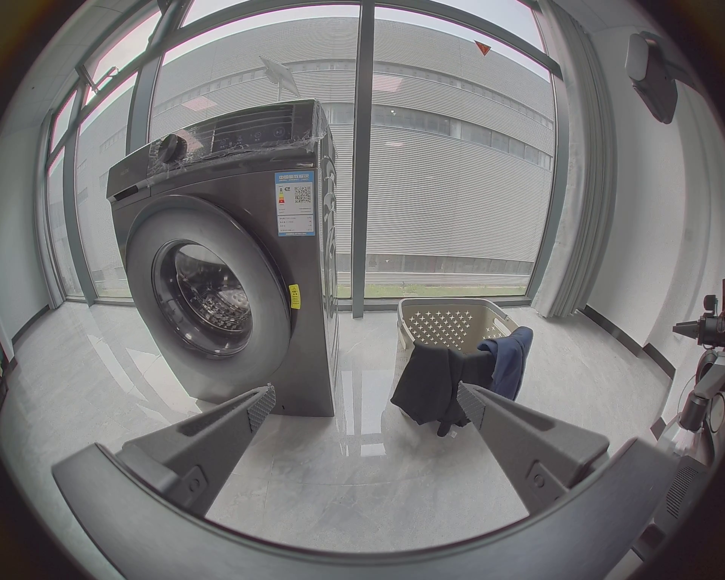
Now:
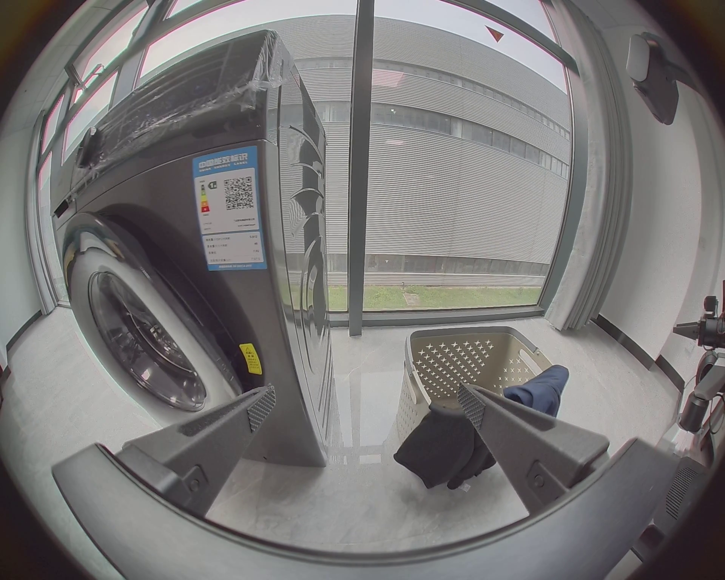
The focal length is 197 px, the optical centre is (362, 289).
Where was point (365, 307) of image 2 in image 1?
[366, 295]
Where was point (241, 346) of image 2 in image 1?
[290, 286]
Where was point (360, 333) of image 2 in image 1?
[362, 316]
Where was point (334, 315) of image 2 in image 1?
[340, 301]
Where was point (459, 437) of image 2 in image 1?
[438, 369]
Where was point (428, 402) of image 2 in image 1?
[413, 341]
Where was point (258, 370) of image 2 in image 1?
[298, 306]
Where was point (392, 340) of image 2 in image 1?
[389, 321]
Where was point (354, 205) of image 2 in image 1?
[357, 206]
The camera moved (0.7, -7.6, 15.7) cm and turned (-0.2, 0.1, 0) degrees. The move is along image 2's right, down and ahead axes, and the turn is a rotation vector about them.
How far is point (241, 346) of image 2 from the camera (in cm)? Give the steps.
In image 1: (290, 286)
Lens distortion: too large to triangulate
Estimated depth ~ 21.4 cm
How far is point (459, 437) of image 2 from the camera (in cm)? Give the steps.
In image 1: (438, 369)
Lens distortion: too large to triangulate
Estimated depth ~ 28.0 cm
